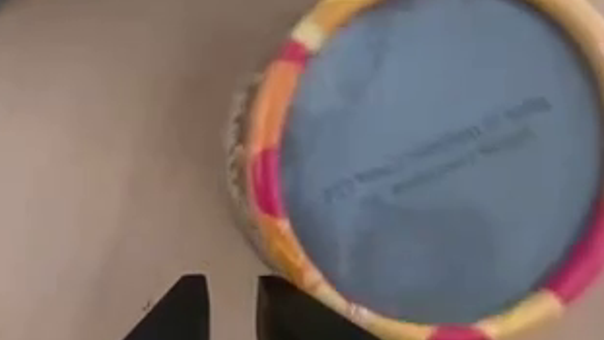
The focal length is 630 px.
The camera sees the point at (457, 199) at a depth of 10.6 cm.
